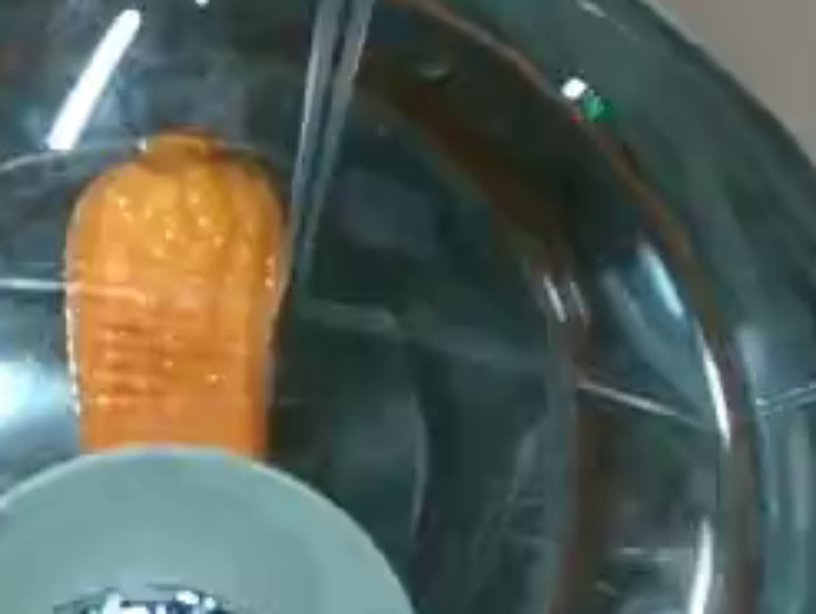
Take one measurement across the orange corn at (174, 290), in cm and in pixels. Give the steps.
Actual span ≈ 4.0 cm
Opposite edges: (67, 288), (282, 293)
Span in pixels = √((282 - 67)² + (293 - 288)²) = 215 px
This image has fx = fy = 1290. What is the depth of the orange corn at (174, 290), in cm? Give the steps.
Distance = focal length · actual span / span in pixels = 1290 · 4.0 / 215 = 24.0 cm
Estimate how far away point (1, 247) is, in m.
0.237
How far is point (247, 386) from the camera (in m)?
0.238
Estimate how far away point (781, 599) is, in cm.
20.1
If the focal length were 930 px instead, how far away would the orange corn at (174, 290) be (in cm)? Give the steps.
Distance = focal length · actual span / span in pixels = 930 · 4.0 / 215 = 17.3 cm
